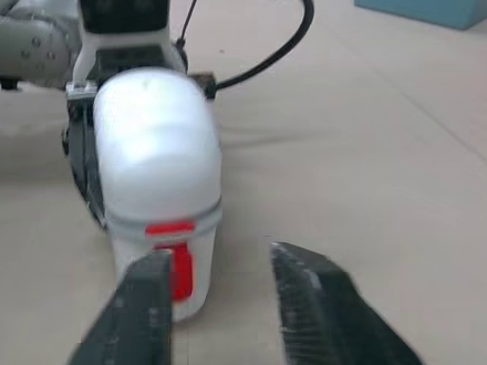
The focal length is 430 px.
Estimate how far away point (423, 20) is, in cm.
52.6
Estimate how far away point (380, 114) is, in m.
0.36
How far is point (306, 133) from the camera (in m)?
0.34
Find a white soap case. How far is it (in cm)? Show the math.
Pixel: (157, 174)
Endpoints: (103, 201), (220, 187)
Apparent size = √((220 - 103)² + (201 - 187)²) = 118 px
Actual size ≈ 4.2 cm
Depth = focal length · actual size / apparent size = 430 · 4.2 / 118 = 15.3 cm
